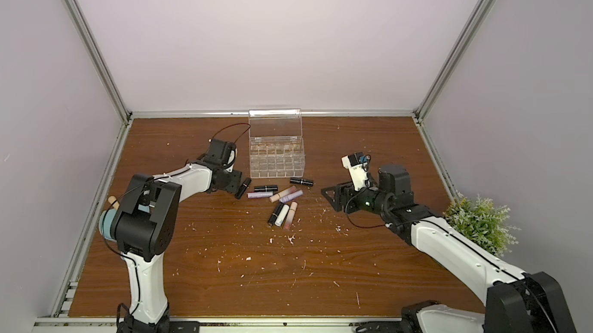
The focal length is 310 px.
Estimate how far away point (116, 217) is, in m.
0.543
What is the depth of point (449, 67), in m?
1.066
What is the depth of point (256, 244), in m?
0.900
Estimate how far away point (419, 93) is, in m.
1.174
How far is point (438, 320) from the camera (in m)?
0.586
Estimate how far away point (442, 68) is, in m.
1.094
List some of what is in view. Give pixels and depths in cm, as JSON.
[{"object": "black lipstick", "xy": [278, 205], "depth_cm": 96.7}, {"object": "lilac lip tube", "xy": [296, 194], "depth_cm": 99.1}, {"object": "potted green plant", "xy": [485, 221], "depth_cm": 74.7}, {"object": "white lip balm tube", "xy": [283, 211], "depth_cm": 95.3}, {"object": "clear acrylic lipstick organizer", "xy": [276, 143], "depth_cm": 108.3}, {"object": "black lipstick", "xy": [293, 179], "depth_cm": 103.0}]
